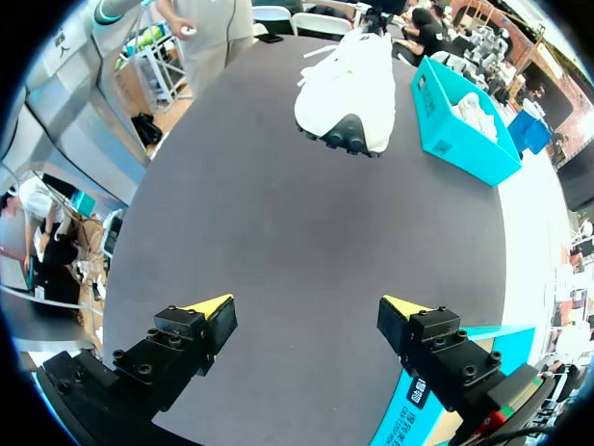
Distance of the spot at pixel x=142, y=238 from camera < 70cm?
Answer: Yes
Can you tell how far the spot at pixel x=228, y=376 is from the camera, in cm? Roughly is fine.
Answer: 26cm
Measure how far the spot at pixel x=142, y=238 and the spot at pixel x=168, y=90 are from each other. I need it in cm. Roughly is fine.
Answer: 201cm
